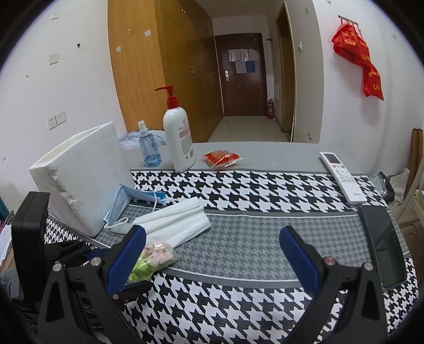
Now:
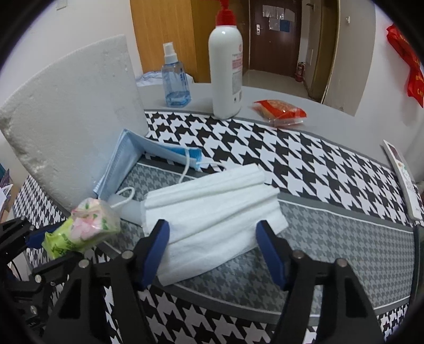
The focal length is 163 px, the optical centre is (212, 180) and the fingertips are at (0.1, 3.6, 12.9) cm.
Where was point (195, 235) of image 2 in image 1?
[158, 233]
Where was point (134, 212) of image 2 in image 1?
[127, 228]
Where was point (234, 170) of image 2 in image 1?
[183, 201]
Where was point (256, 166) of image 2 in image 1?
[197, 198]
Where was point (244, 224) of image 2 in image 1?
[184, 226]
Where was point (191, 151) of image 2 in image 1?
[157, 193]
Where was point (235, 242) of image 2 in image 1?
[179, 235]
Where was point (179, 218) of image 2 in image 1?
[150, 226]
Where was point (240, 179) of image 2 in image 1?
[184, 206]
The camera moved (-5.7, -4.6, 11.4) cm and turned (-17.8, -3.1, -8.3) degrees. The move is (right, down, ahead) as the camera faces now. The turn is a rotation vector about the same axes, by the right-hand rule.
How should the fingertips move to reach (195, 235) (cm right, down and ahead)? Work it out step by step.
Match in image 1: (158, 233)
Lens distortion: too large to triangulate
Depth ≈ 11.8 cm
Right of the camera ≈ -1.3 cm
Down from the camera ≈ 4.2 cm
From the fingertips = (right, down, depth) - fingertips = (-1.3, 4.2, 11.8) - (0.1, 3.6, 12.9) = (-1.4, 0.6, -1.1) cm
Would closing now pinch that exact spot? yes
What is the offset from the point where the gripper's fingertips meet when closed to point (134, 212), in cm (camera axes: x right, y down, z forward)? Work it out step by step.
Match in image 1: (127, 228)
Lens distortion: too large to triangulate
Depth ≈ 13.8 cm
Right of the camera ≈ -7.3 cm
Down from the camera ≈ 3.0 cm
From the fingertips = (right, down, depth) - fingertips = (-7.3, 3.0, 13.8) - (0.1, 3.6, 12.9) = (-7.4, -0.6, 0.9) cm
Would closing now pinch that exact spot? no
